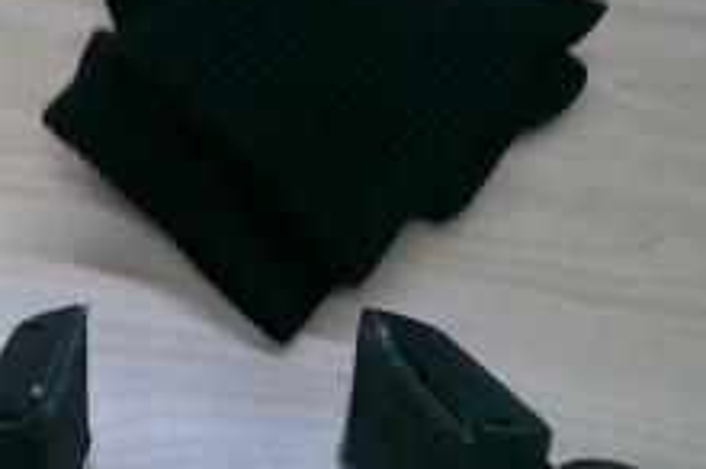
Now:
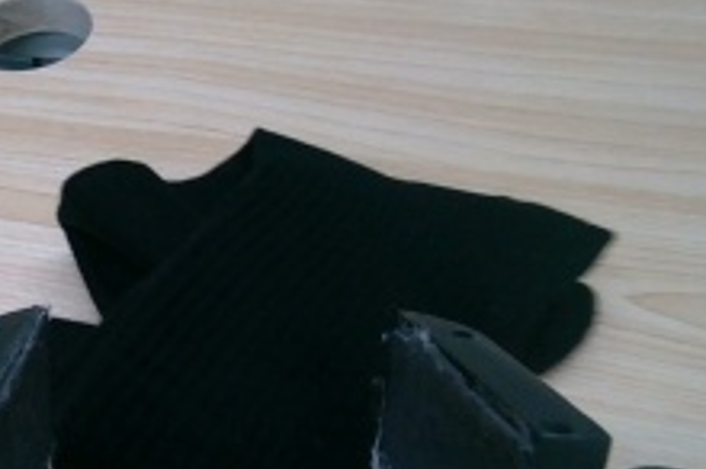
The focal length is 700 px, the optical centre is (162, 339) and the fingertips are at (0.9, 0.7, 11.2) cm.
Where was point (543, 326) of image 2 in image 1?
[534, 79]
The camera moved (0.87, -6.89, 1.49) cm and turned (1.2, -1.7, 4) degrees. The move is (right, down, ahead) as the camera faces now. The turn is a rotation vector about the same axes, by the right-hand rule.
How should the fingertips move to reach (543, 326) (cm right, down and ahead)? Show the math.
In image 1: (534, 79)
Lens distortion: small
Corrected for the turn = (534, 79) rotated by (-1.2, 1.7, -4) degrees = (539, 65)
Disparity in y = 65 - 326 = -261 px
Pixels from centre = 65 - 339 = -274 px
Depth = (focal length * move down - pixels from centre * move ahead) / disparity = (700 * (-6.89) - (-274) * 1.49) / (-261) = (-4823 - (-408.26)) / (-261) = -4414.74 / (-261) = 16.9 cm
Right of the camera = (x - centre x) * depth / focal length = (543 - 162) * 16.9 / 700 = 9.2 cm
Down from the camera = (y - centre y) * depth / focal length = (326 - 339) * 16.9 / 700 = -0.3 cm
From the fingertips = (right, down, depth) - fingertips = (9.2, -0.3, 16.9) - (0.9, 0.7, 11.2) = (8.3, -1.0, 5.7) cm
Would closing now pinch that exact spot? no
